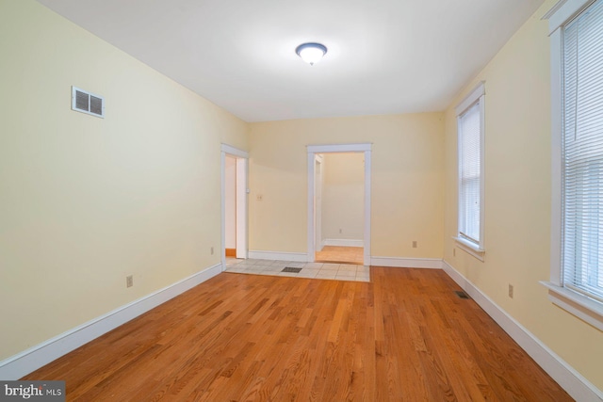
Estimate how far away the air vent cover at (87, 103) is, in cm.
233.2
